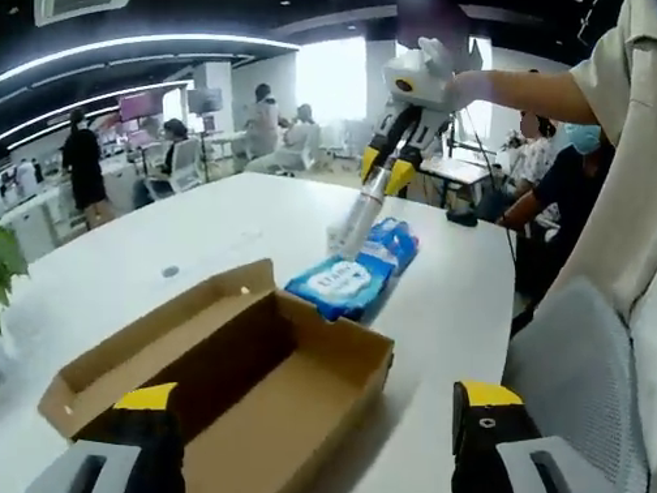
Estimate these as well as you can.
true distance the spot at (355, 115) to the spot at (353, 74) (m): 0.83
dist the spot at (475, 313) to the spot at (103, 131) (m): 6.81
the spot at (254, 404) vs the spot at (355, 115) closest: spot at (254, 404)
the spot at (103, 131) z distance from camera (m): 4.07
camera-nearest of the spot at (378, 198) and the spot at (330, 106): spot at (378, 198)
